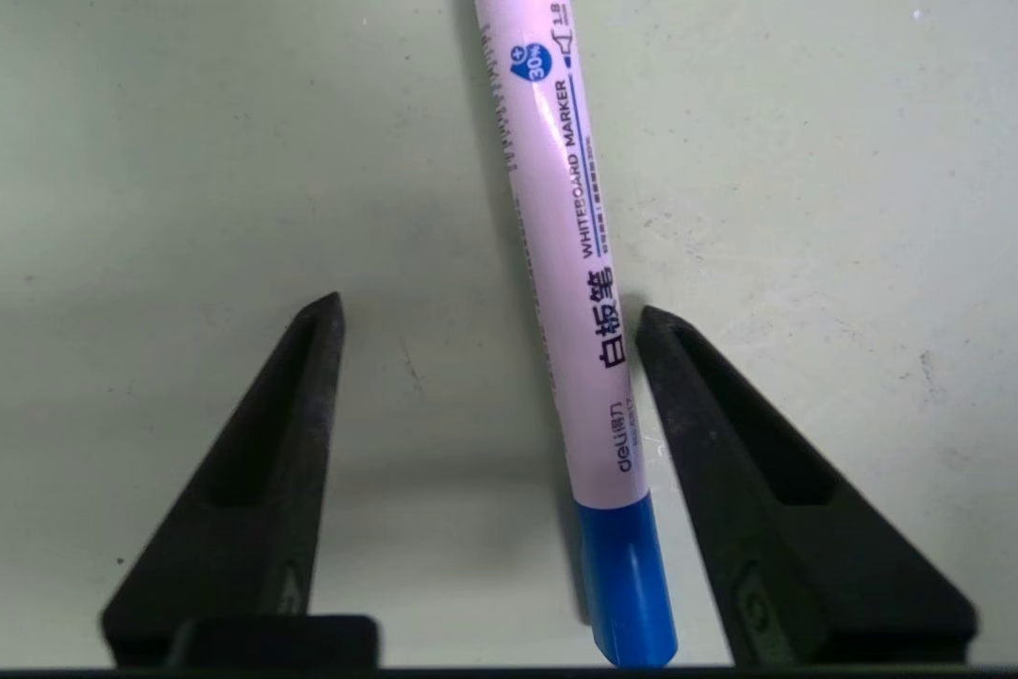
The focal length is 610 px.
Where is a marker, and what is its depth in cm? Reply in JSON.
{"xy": [532, 53], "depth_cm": 10.2}
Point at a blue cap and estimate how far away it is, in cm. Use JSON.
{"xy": [619, 548], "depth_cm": 12.3}
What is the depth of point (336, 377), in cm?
11.9
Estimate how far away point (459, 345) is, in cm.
12.9
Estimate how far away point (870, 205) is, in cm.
12.6
